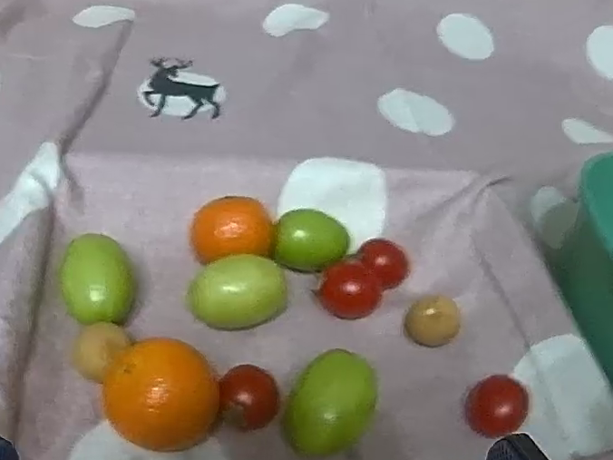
Between the dark reindeer motif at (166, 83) and the image centre, which has the smaller pixel x-coordinate, the centre or the object?
The object

Does a push to the left in the image carry the large orange at (160, 390) away from or toward the smaller green fruit at (312, 239)?
Away from

Reading the image from left to right, which do you come to first, the dark reindeer motif or the smaller green fruit at (312, 239)?
The dark reindeer motif

Which of the large orange at (160, 390) or the small tan round fruit at (432, 320) does not have the other one to its right, from the camera's view?
The small tan round fruit

If the smaller green fruit at (312, 239) gets picked up only if it is not farther from the camera than the large orange at (160, 390), does the smaller green fruit at (312, 239) get picked up?
No

Assuming the large orange at (160, 390) and the dark reindeer motif were identical in real size, which would cover fewer pixels, the dark reindeer motif or the large orange at (160, 390)?
The dark reindeer motif

